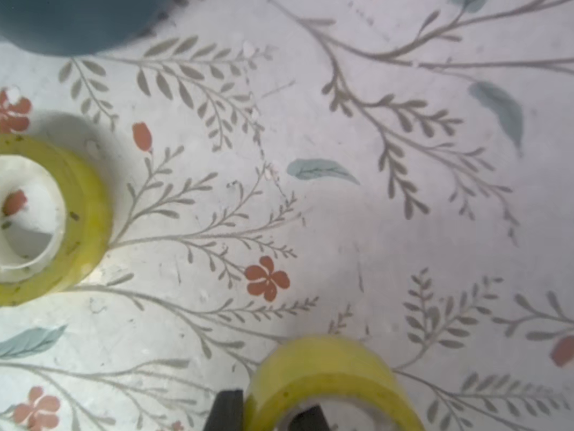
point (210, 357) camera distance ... 12.2 cm
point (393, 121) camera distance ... 12.6 cm
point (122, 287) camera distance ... 12.1 cm
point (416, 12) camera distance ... 12.7 cm
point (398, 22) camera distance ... 12.7 cm
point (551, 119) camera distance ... 12.9 cm
